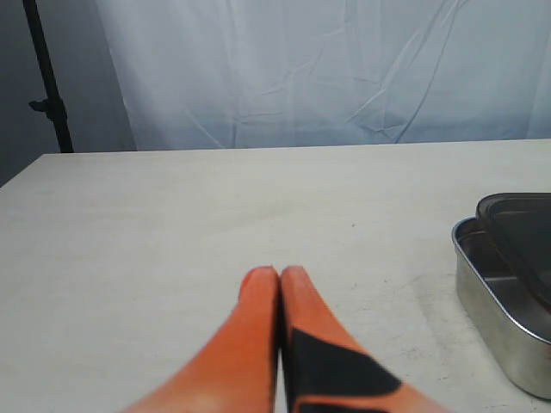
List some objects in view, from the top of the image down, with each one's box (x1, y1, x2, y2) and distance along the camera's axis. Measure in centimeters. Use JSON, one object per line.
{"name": "black metal pole", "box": [22, 0, 74, 153], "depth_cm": 73.4}
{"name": "white plastic sheet", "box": [96, 0, 551, 150], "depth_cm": 72.7}
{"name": "black plastic tray", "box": [476, 193, 551, 306], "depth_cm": 36.6}
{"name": "silver metal pot", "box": [452, 218, 551, 399], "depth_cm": 27.5}

